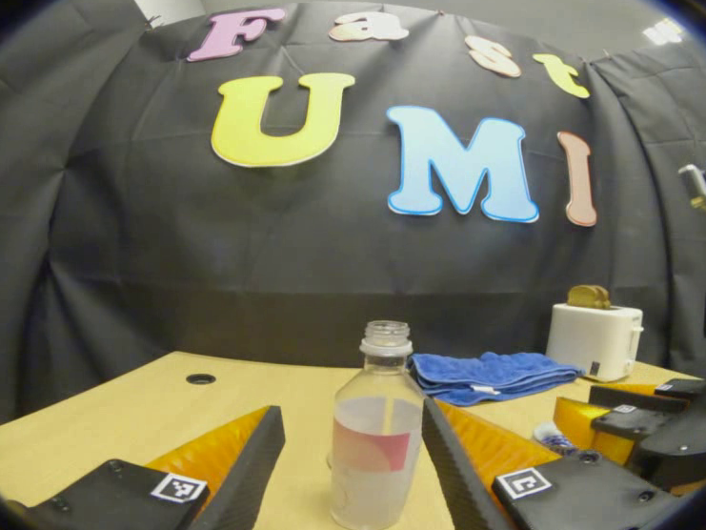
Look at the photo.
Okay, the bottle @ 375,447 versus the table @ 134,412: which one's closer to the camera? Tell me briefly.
The bottle.
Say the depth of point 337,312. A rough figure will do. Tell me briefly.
62 centimeters.
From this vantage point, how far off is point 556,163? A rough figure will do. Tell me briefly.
Maybe 66 centimeters.
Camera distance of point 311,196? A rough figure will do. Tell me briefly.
About 62 centimeters.
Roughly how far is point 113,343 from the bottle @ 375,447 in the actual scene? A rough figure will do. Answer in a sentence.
It comes to 77 centimeters.
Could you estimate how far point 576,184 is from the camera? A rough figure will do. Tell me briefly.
Around 66 centimeters.
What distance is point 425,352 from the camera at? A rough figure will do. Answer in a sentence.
It's roughly 62 centimeters from the lens.
